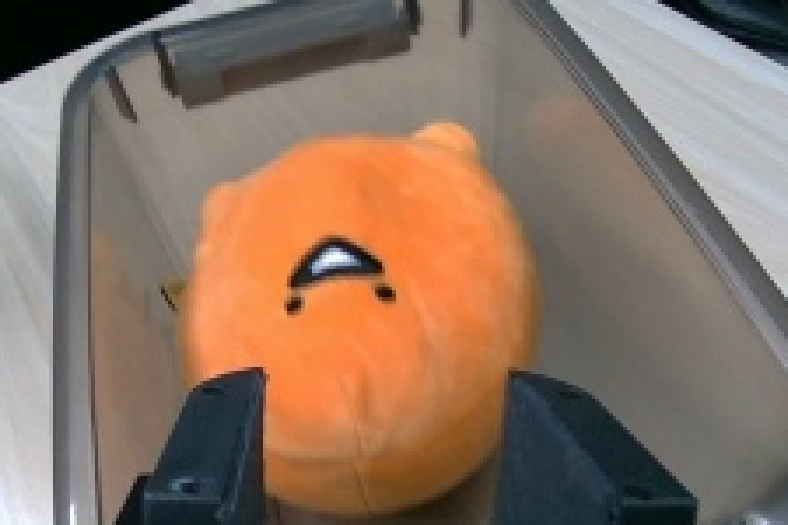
From this photo, how wide is the orange plush toy? Answer in a sentence.
The span of the orange plush toy from edge to edge is 11.5 cm.
Distance of the box at (436,40) relative to the orange plush toy at (362,288)? Answer in a sentence.
A straight line from the orange plush toy at (362,288) to the box at (436,40) would be 13.1 cm long.
